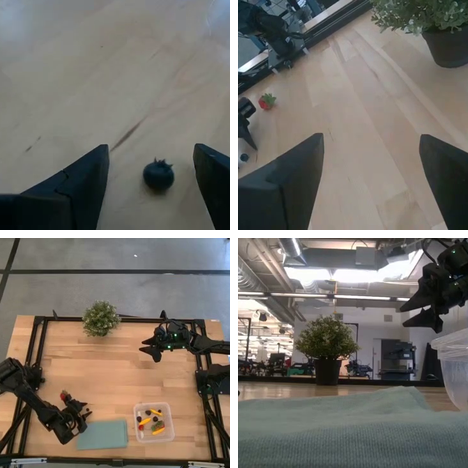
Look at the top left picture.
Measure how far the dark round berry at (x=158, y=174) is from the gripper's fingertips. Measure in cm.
1.6 cm
